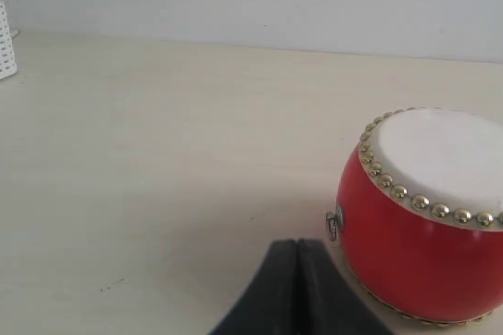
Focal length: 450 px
Q1. How far ahead along the tool axis is the drum near <446, 214> from the TCP? (in centimeters) No need to be exact. Return JSON.
A1. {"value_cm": 11}

Q2. You're trying to reach the drum near <446, 214>. Move left or right? Return JSON.
A2. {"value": "right"}

